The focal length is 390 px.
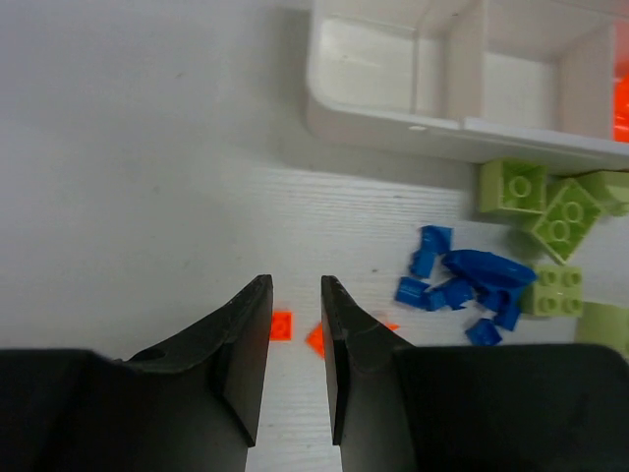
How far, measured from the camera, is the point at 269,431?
0.216 metres

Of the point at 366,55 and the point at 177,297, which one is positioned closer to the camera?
the point at 177,297

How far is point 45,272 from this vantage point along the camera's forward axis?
0.200m

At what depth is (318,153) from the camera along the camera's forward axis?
23.4 centimetres

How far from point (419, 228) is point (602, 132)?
0.124 meters

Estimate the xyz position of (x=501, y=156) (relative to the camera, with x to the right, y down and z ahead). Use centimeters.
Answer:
(11.1, -5.1, 22.9)

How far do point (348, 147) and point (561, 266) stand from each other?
151 millimetres

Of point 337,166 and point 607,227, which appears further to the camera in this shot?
point 607,227

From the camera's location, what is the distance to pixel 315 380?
22.3cm

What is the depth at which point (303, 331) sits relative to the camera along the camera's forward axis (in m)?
0.224

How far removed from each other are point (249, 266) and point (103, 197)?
88mm

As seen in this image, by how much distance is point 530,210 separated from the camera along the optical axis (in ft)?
0.762

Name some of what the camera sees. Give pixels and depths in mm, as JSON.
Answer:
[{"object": "green bricks", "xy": [565, 217], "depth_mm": 238}]

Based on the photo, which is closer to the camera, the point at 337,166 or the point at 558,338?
the point at 337,166

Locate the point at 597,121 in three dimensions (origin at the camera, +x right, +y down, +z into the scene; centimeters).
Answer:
(17.3, -7.4, 23.5)

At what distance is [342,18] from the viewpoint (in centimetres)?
23.9

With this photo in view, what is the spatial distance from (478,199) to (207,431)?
23.4cm

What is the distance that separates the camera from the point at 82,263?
20.4 cm
